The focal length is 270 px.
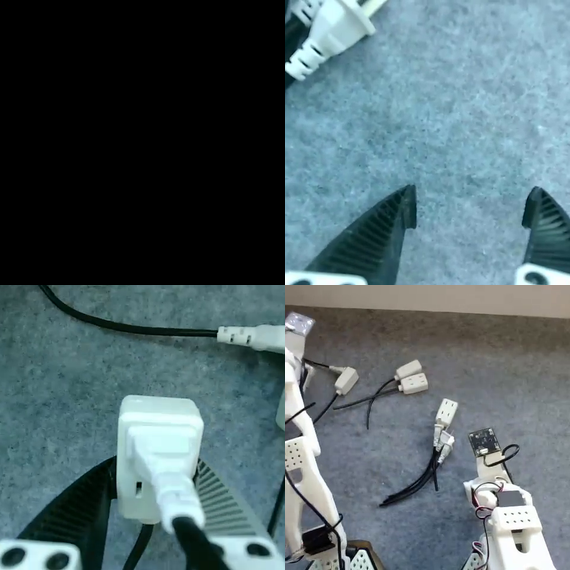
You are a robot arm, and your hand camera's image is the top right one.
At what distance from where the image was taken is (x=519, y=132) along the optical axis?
12.0cm

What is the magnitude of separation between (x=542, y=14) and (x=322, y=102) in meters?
0.105

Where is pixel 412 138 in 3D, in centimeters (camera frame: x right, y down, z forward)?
(-0.7, -0.2, 11.9)

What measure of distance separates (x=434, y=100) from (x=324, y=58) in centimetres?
4.7

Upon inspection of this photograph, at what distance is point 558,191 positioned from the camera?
0.122 metres

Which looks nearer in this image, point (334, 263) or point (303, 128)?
point (334, 263)

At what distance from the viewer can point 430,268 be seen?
0.396ft

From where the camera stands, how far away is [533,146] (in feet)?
0.396

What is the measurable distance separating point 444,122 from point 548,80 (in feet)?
0.168

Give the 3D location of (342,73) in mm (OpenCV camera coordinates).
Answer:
(-37, -30, 117)

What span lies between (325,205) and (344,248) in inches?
1.47

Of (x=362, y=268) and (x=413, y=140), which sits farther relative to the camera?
(x=413, y=140)

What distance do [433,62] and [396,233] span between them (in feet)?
0.238

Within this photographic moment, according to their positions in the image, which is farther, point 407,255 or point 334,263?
point 407,255

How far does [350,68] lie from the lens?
0.384 feet

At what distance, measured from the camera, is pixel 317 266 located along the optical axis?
79mm

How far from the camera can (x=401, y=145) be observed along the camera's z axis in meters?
0.119

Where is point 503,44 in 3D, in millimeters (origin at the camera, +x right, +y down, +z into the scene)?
(34, -44, 119)

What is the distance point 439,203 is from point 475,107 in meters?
0.046

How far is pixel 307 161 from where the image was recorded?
11.8 cm

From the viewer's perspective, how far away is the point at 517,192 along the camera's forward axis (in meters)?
0.121
